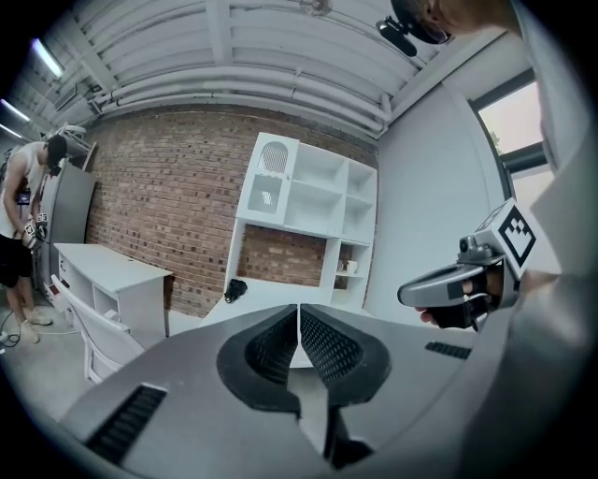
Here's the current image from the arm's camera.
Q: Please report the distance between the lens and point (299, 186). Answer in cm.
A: Depth: 99.7 centimetres.
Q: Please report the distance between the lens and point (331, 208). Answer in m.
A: 1.152 metres, roughly.
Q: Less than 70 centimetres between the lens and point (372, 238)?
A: No.
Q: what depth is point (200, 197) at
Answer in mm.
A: 1058 millimetres, roughly.
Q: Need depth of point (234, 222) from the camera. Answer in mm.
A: Its depth is about 1116 millimetres.
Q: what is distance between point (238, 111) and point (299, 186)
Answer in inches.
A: Somewhere around 46.1 inches.
